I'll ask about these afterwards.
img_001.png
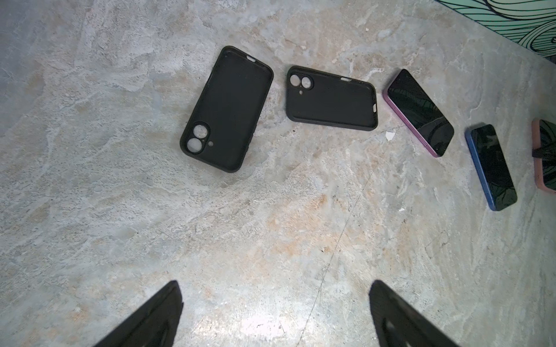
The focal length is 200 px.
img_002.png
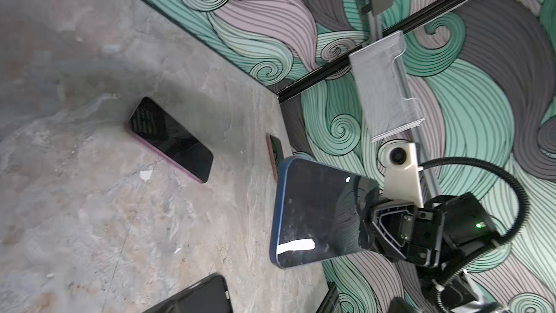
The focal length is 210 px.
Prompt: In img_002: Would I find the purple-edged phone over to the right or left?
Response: Left.

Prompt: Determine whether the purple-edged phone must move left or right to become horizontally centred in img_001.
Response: Left.

